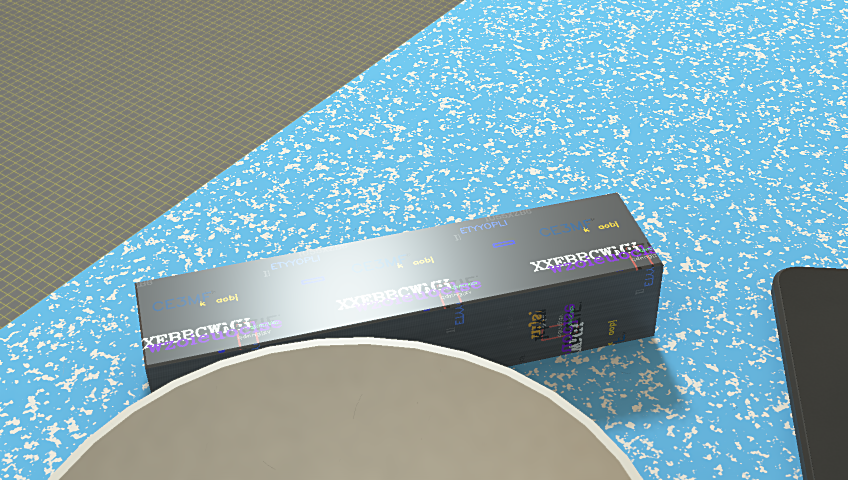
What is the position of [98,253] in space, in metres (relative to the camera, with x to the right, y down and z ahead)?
(-0.397, 0.016, 1.492)

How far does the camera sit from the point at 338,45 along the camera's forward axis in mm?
1853

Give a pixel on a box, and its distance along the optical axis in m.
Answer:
[422, 291], 0.429 m

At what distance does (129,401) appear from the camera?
0.44 m

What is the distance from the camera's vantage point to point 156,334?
1.363 ft

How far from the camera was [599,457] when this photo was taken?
1.164ft

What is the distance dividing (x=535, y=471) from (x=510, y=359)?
0.08 meters

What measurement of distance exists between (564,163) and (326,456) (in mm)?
207

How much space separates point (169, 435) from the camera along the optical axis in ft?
1.24

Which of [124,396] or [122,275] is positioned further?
[122,275]

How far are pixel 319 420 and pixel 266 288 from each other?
2.36 inches

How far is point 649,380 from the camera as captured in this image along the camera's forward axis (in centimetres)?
44.4

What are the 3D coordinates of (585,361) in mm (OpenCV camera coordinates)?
(60, 45, 452)

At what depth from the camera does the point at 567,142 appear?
0.56 meters

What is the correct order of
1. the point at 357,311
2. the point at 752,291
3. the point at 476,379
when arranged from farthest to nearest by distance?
the point at 752,291, the point at 357,311, the point at 476,379

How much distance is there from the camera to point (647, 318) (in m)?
0.45

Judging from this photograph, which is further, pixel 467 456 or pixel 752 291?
pixel 752 291
